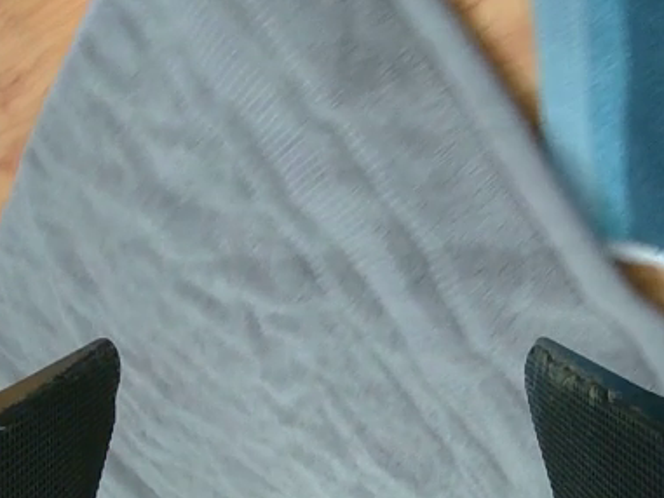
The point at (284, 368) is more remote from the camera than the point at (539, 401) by 9.3 in.
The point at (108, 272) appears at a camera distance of 17.8 in.
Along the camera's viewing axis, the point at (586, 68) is 7.7 in out.
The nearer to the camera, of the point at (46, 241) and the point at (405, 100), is the point at (405, 100).
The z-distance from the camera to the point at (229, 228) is 13.7 in.
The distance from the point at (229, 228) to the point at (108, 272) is 5.7 in.
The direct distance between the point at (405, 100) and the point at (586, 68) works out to 2.6 in.
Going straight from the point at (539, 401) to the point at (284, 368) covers 9.8 in.
